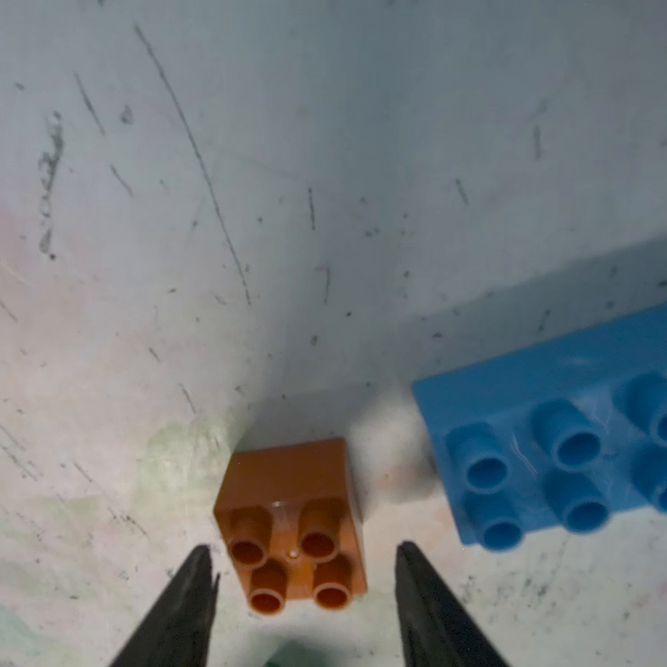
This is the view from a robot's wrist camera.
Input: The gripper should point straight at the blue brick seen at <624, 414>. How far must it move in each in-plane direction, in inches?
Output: 2.5 in right, 1.7 in up
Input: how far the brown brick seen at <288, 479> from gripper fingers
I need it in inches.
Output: 0.8 in
